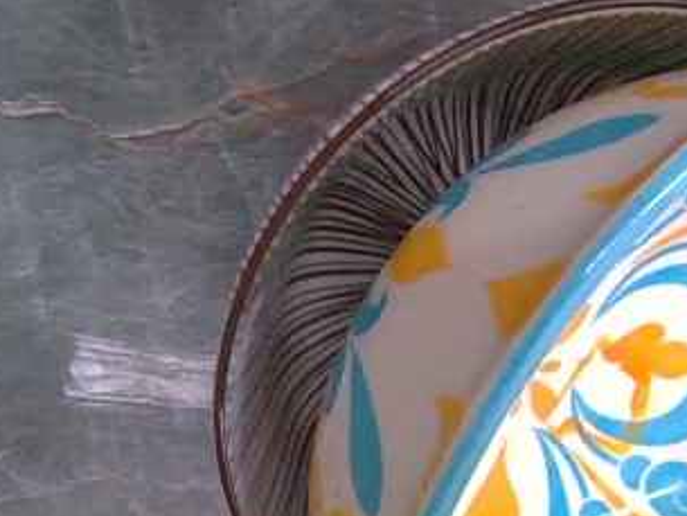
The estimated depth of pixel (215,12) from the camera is 16.0 centimeters.
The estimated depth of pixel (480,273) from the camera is 7.9 centimeters.
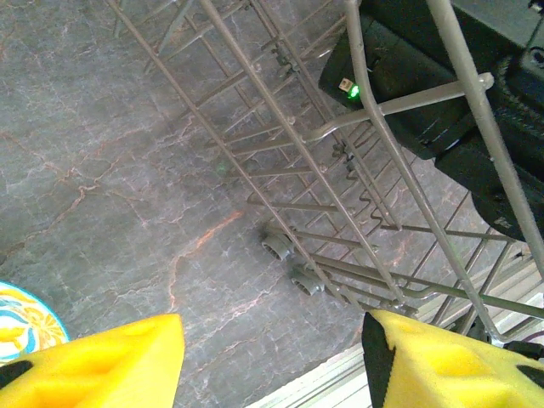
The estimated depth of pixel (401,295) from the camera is 20.1 centimeters.
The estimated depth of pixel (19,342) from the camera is 21.5 centimeters.
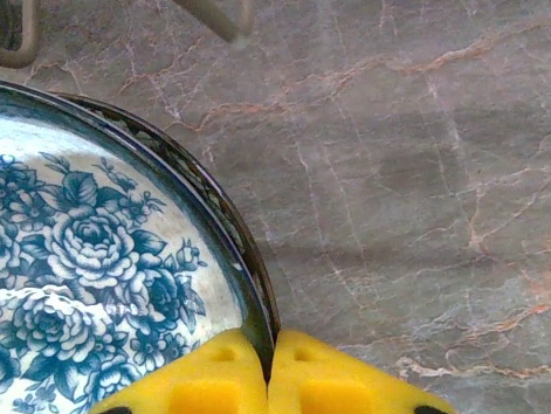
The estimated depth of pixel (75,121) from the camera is 8.5 centimeters.
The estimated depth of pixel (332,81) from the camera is 14.0 centimeters.
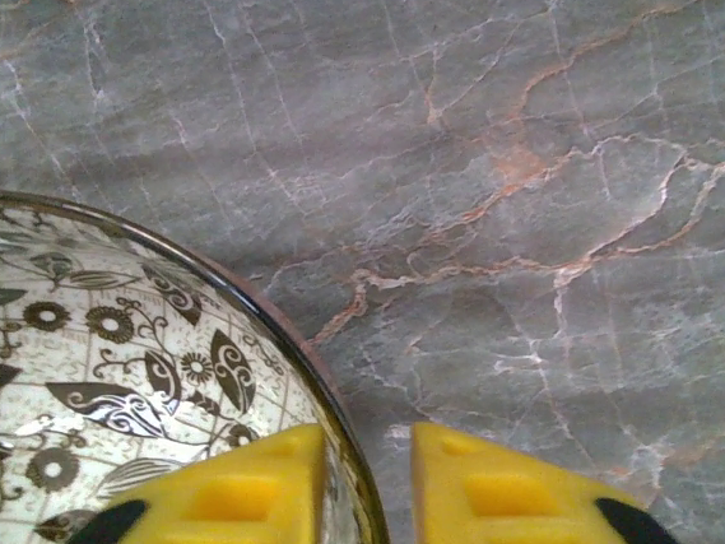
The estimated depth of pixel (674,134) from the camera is 11.0 centimeters.
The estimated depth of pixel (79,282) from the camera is 10.9 centimeters.
